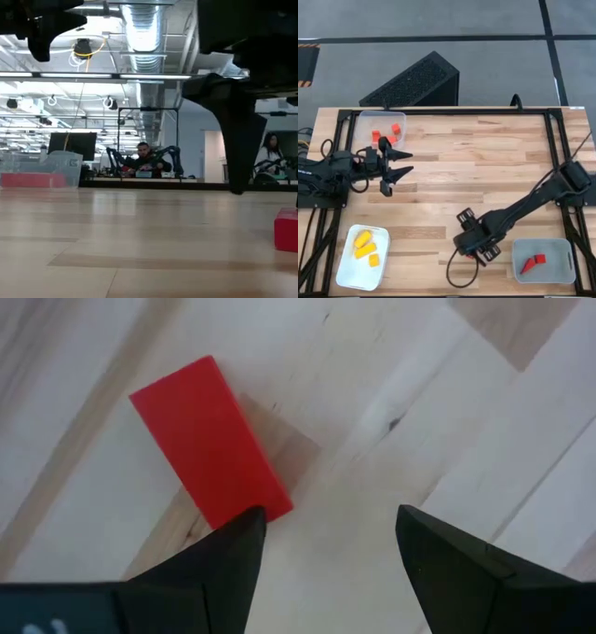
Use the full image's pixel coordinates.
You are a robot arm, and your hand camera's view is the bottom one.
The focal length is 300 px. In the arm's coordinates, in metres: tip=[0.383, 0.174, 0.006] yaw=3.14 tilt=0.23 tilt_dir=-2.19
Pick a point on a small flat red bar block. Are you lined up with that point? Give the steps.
Small flat red bar block: pixel (211, 441)
Going straight down, the gripper lands at: (328, 514)
Offset right in the image ≈ -0.040 m
Offset up in the image ≈ 0.029 m
Image right, in the arm's axes = (cos(yaw), sin(yaw)) = (cos(3.14), sin(3.14)) = (-1.000, 0.002)
Image up, in the arm's axes = (-sin(yaw), cos(yaw)) = (-0.002, -1.000)
Move = offset right × image right + offset up × image up = -0.040 × (-1.000, 0.002) + 0.029 × (-0.002, -1.000) = (0.040, -0.029) m
Target = tip + move = (0.383, 0.174) + (0.040, -0.029) = (0.423, 0.145) m
Length of the move = √(0.040² + (-0.029)²) = 0.049 m
Lined up (within 0.02 m)? 0.049 ≥ 0.02, so no
